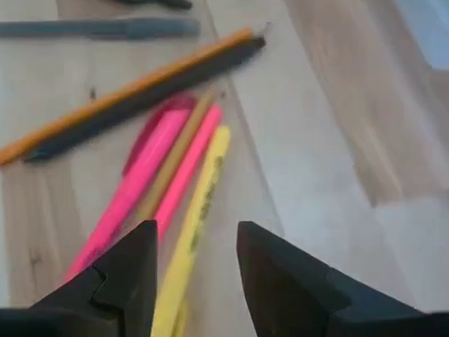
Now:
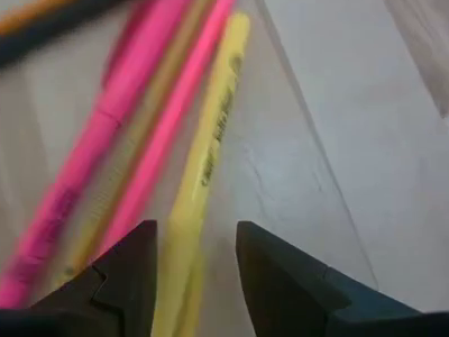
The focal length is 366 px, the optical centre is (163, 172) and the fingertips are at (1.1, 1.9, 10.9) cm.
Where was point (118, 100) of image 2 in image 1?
[133, 186]
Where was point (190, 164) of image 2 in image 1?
[182, 236]
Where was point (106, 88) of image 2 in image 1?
[125, 177]
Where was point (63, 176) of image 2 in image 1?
[92, 240]
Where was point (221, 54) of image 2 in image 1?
[209, 155]
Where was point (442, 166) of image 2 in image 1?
[371, 246]
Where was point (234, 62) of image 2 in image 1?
[217, 161]
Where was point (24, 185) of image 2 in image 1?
[64, 245]
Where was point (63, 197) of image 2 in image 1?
[92, 254]
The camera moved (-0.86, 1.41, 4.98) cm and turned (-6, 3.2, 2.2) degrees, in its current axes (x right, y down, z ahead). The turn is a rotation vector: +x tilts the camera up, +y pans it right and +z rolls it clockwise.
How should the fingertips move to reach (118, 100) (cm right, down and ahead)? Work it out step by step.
Match in image 1: (133, 186)
Lens distortion: small
Without the rotation = (133, 186) rotated by (6, -3.2, -2.2) degrees = (112, 149)
Shift in y = 149 - 100 = 49 px
Pixels from centre = 149 - 172 = -23 px
Depth = (focal length * move down - pixels from centre * move ahead) / shift = (366 * 1.41 - (-23) * 4.98) / 49 = (516.06 - (-114.54)) / 49 = 630.6 / 49 = 12.9 cm
Right of the camera = (x - centre x) * depth / focal length = (118 - 163) * 12.9 / 366 = -1.6 cm
Down from the camera = (y - centre y) * depth / focal length = (100 - 172) * 12.9 / 366 = -2.5 cm
From the fingertips = (right, down, depth) - fingertips = (-1.6, -2.5, 12.9) - (1.1, 1.9, 10.9) = (-2.7, -4.4, 2.0) cm
If I closed now, would that point be between the fingertips? no
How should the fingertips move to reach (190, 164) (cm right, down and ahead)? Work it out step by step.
Match in image 1: (182, 236)
Lens distortion: small
Without the rotation = (182, 236) rotated by (6, -3.2, -2.2) degrees = (163, 197)
Shift in y = 197 - 164 = 33 px
Pixels from centre = 197 - 172 = 25 px
Depth = (focal length * move down - pixels from centre * move ahead) / shift = (366 * 1.41 - 25 * 4.98) / 33 = (516.06 - 124.5) / 33 = 391.56 / 33 = 11.9 cm
Right of the camera = (x - centre x) * depth / focal length = (190 - 163) * 11.9 / 366 = 0.9 cm
Down from the camera = (y - centre y) * depth / focal length = (164 - 172) * 11.9 / 366 = -0.3 cm
From the fingertips = (right, down, depth) - fingertips = (0.9, -0.3, 11.9) - (1.1, 1.9, 10.9) = (-0.2, -2.2, 1.0) cm
If I closed now, would that point be between the fingertips? no
